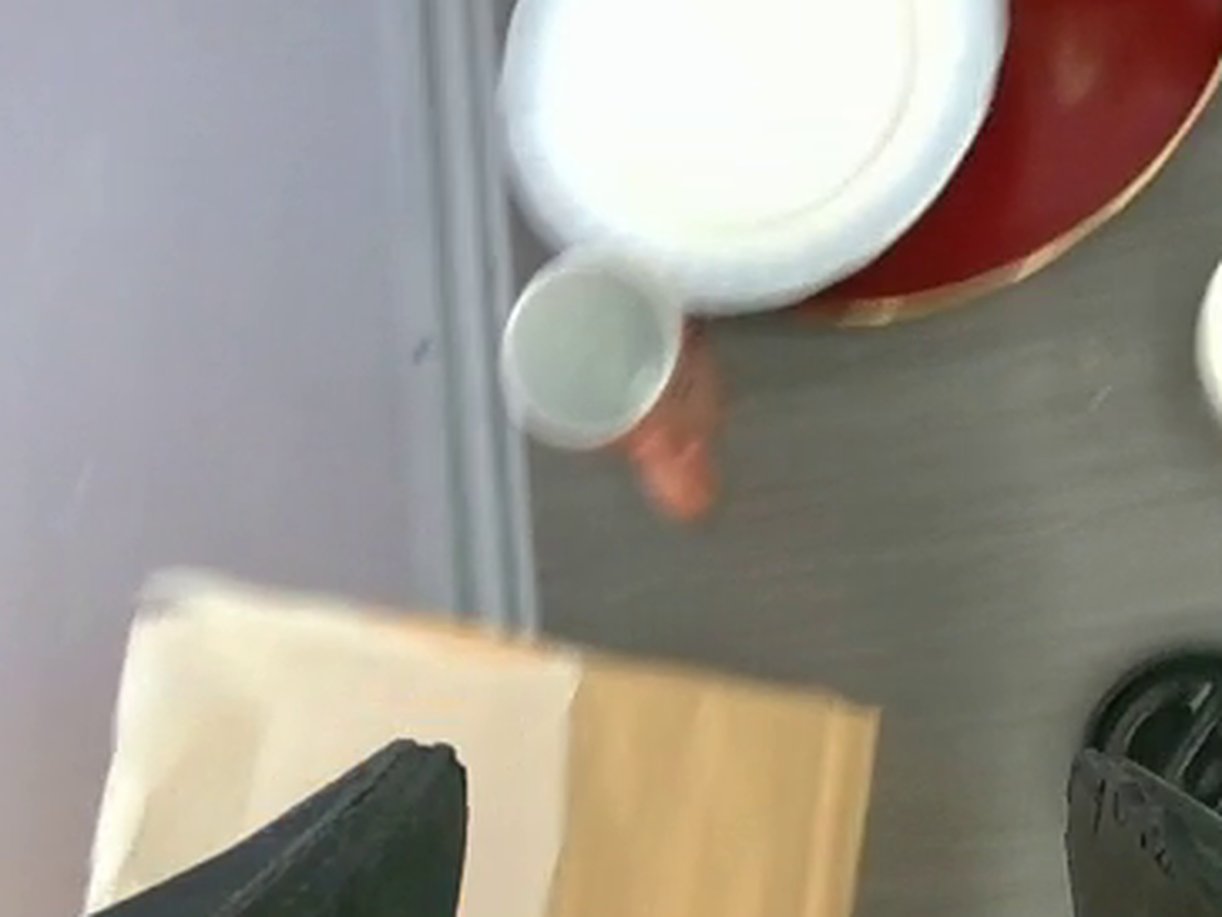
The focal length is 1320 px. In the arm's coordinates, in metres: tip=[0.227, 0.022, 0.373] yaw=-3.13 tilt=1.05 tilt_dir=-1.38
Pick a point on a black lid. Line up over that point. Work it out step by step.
Black lid: at (1203, 717)
Spot straight below the gripper: (1055, 784)
Gap right in the image ≈ 0.053 m
Gap up in the image ≈ 0.022 m
Image right, in the arm's axes = (cos(yaw), sin(yaw)) = (cos(-3.13), sin(-3.13)) = (-1.000, -0.012)
Image up, in the arm's axes = (-sin(yaw), cos(yaw)) = (0.012, -1.000)
Move = gap right × image right + gap up × image up = 0.053 × (-1.000, -0.012) + 0.022 × (0.012, -1.000) = (-0.053, -0.023) m
Target = tip + move = (0.227, 0.022) + (-0.053, -0.023) = (0.174, -0.001) m
Length of the move = √((-0.053)² + (-0.023)²) = 0.058 m
Lined up before moving (within 0.02 m)? 0.058 ≥ 0.02, so no
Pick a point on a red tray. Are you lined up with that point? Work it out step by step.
Red tray: at (1129, 28)
Spot straight below the gripper: (1055, 784)
Gap right in the image ≈ 0.038 m
Gap up in the image ≈ 0.287 m
Image right, in the arm's axes = (cos(yaw), sin(yaw)) = (cos(-3.13), sin(-3.13)) = (-1.000, -0.012)
Image up, in the arm's axes = (-sin(yaw), cos(yaw)) = (0.012, -1.000)
Move = gap right × image right + gap up × image up = 0.038 × (-1.000, -0.012) + 0.287 × (0.012, -1.000) = (-0.035, -0.287) m
Target = tip + move = (0.227, 0.022) + (-0.035, -0.287) = (0.192, -0.265) m
Length of the move = √((-0.035)² + (-0.287)²) = 0.289 m
Lined up (within 0.02 m)? 0.289 ≥ 0.02, so no
